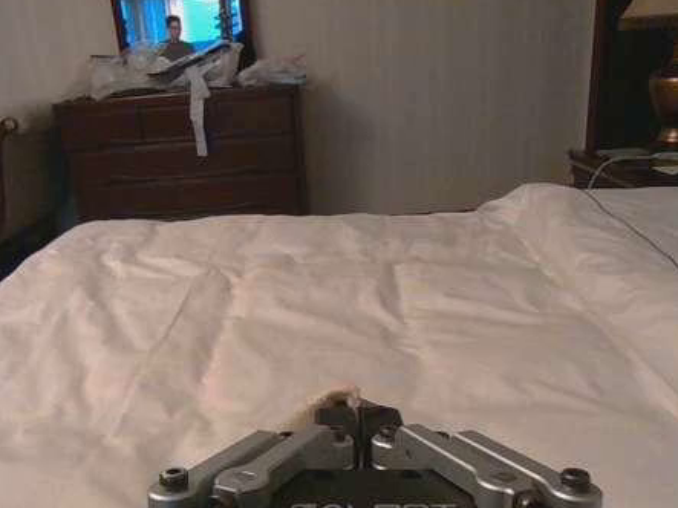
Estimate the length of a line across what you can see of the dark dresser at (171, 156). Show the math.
Physical span ≈ 114.1 cm
Opposite edges: (69, 163), (302, 149)
Apparent span = √((302 - 69)² + (163 - 149)²) = 233 px
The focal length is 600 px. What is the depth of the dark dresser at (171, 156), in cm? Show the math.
Depth = focal length · physical span / apparent span = 600 · 114.1 / 233 = 293.8 cm
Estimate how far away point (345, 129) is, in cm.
337.7
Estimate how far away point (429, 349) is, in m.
0.814
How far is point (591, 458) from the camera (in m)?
0.566
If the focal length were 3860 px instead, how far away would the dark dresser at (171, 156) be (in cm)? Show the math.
Depth = focal length · physical span / apparent span = 3860 · 114.1 / 233 = 1890.2 cm
